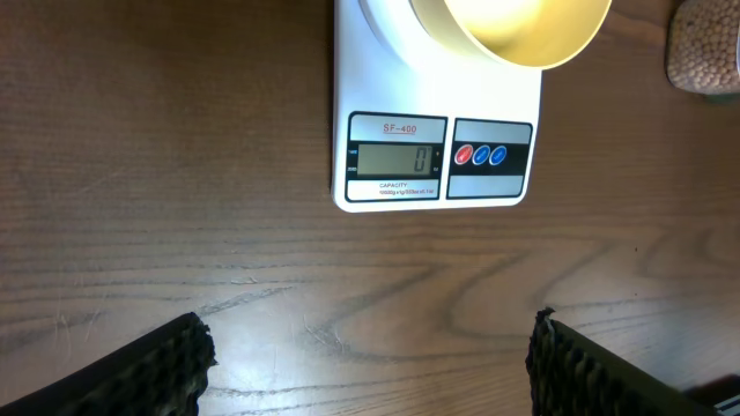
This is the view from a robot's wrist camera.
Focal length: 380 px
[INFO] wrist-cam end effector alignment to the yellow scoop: 3.8 inches to the right and 2.7 inches up
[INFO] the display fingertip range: 6.1 inches
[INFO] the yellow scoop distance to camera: 9.0 inches
